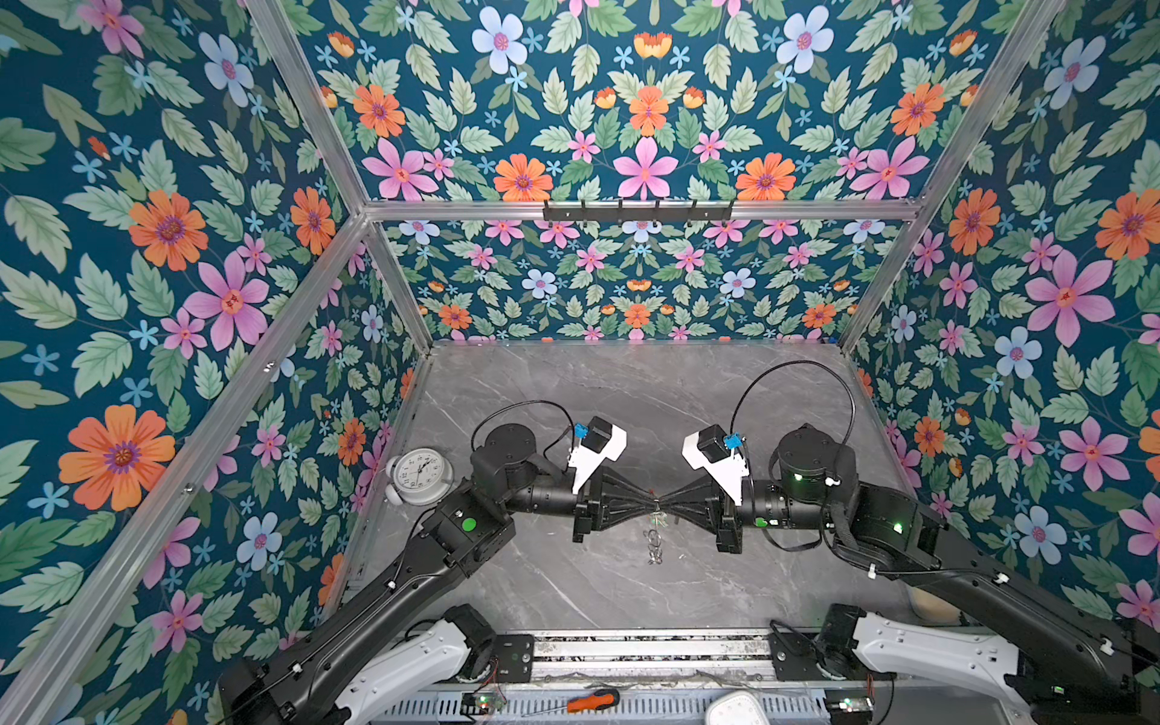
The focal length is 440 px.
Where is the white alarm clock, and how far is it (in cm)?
(418, 476), 92.8 cm
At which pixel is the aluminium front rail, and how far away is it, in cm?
(713, 656), 76.8 cm
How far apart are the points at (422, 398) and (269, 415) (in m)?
0.41
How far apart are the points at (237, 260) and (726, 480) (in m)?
0.77
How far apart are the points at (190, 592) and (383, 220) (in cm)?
73.5
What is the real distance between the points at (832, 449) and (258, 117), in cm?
95.5
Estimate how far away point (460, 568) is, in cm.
49.2
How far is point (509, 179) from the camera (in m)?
0.91
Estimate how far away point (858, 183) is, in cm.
91.9
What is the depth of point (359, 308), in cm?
97.8
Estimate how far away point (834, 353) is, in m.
1.22
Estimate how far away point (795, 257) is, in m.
1.07
